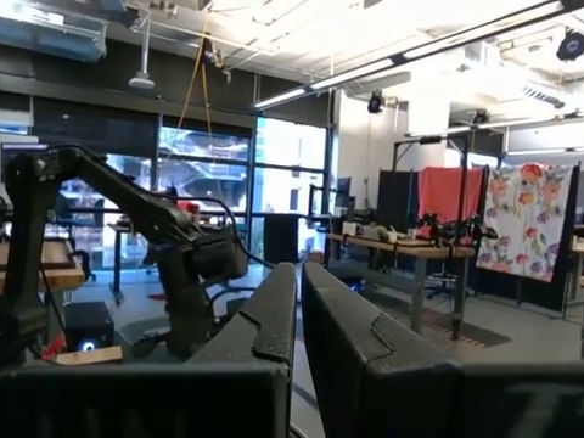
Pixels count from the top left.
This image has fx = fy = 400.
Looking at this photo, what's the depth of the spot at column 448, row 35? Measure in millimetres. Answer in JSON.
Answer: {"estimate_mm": 3007}
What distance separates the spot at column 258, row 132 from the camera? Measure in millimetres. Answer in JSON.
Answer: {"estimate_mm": 5000}
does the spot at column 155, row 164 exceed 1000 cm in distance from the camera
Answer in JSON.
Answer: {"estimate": false}
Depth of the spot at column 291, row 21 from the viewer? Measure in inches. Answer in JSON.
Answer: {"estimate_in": 142.4}
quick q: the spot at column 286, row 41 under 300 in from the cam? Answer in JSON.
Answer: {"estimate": true}
